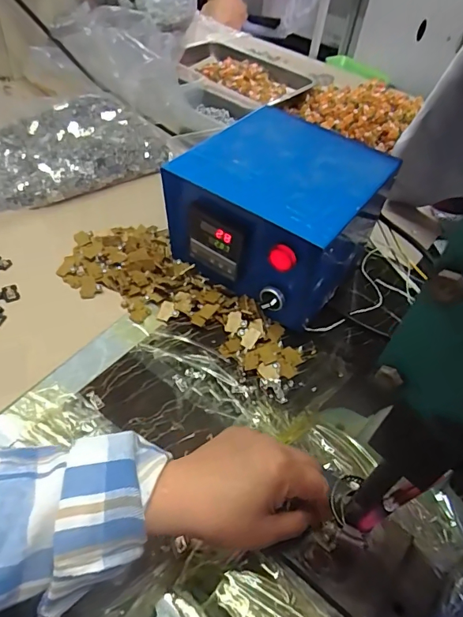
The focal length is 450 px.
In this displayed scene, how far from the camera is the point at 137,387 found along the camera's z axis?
1.468 ft

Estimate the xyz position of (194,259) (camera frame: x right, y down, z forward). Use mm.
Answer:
(-43, -56, 517)

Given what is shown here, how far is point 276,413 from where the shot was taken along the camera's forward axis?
1.455ft

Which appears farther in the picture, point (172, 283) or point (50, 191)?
point (50, 191)

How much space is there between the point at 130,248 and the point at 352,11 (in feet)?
8.371

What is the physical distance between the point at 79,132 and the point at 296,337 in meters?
0.449

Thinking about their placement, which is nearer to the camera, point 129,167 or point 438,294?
point 438,294

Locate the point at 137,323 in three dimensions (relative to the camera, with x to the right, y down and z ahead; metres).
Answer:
(-0.105, 0.016, 0.501)

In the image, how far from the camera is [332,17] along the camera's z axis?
2.464 metres

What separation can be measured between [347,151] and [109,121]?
14.83 inches

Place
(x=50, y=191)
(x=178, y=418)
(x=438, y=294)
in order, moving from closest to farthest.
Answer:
(x=438, y=294), (x=178, y=418), (x=50, y=191)

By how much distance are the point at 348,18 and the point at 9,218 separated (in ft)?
8.303

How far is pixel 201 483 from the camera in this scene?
27.8 cm

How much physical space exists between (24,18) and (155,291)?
53.9 centimetres

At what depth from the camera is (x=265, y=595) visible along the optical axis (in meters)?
0.303

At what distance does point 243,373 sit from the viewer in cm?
46.9

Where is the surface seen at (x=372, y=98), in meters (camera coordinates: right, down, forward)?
(0.253, -0.378, 0.799)

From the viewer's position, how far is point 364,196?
1.439 feet

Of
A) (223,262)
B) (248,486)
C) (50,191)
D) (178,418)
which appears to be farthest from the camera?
(50,191)

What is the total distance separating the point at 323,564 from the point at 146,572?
134 millimetres

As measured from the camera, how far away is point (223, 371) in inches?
18.52

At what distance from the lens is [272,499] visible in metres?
0.277

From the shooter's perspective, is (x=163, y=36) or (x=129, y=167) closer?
(x=129, y=167)
